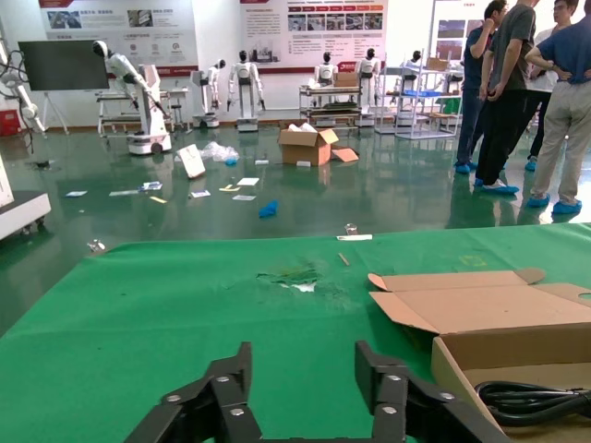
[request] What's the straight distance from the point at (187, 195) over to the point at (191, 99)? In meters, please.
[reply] 2.935 meters
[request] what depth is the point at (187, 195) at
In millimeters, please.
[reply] 3117 millimeters
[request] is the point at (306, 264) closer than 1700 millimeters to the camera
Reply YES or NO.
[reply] YES
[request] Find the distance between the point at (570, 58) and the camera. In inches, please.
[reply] 85.8 inches
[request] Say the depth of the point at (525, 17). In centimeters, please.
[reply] 238.6 centimeters
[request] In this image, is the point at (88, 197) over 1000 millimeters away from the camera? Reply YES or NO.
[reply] YES
